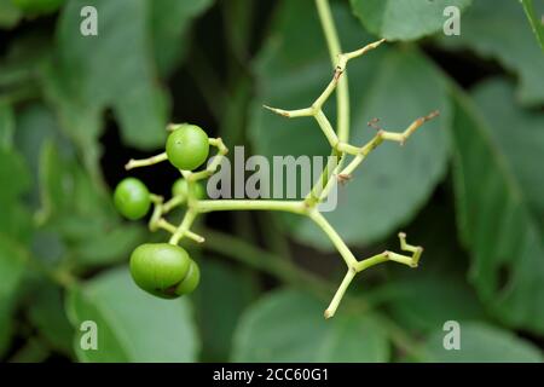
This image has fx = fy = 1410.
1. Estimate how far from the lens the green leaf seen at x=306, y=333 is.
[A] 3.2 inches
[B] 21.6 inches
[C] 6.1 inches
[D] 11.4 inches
[D]
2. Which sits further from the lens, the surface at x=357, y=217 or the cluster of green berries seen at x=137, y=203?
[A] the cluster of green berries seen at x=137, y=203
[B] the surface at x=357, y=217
[B]
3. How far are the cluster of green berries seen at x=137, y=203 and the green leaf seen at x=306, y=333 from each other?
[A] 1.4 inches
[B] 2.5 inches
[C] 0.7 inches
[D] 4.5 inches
[B]
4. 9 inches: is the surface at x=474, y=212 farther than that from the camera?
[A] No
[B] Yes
[B]
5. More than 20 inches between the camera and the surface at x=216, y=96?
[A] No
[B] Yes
[A]
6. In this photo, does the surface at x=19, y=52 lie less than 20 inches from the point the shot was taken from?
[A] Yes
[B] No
[A]
